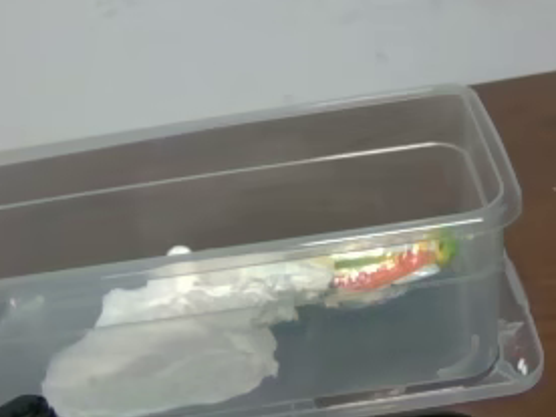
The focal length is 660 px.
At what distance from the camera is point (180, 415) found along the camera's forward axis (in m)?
0.331

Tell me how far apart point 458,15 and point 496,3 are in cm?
3.5

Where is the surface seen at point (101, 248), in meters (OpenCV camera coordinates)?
(-0.111, 0.025, 0.431)

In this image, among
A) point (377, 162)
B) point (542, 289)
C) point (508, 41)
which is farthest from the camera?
point (508, 41)

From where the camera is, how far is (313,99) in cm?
62.1

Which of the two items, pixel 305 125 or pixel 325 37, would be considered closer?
pixel 305 125

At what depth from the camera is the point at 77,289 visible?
0.278m

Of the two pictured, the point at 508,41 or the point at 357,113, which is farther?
the point at 508,41

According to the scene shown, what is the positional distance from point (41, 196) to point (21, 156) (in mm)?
26

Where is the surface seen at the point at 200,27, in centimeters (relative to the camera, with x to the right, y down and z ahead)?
(-6.8, -16.2, 59.2)

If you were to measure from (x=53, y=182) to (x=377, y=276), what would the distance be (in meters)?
0.228

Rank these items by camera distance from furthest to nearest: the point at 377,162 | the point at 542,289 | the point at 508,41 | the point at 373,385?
the point at 508,41 → the point at 377,162 → the point at 542,289 → the point at 373,385

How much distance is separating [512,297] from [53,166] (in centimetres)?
27.4

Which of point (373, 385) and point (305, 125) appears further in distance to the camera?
point (305, 125)

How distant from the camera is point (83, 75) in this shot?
0.623 metres

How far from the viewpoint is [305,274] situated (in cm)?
26.6

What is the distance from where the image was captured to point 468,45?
58.6 cm

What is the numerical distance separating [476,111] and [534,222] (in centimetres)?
12.3

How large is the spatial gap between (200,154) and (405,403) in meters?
0.185

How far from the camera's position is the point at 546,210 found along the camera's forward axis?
40.5 centimetres

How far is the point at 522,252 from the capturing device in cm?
37.6

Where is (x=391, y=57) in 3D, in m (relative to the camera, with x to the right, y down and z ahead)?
(0.106, -0.140, 0.596)

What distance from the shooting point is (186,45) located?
23.69 inches
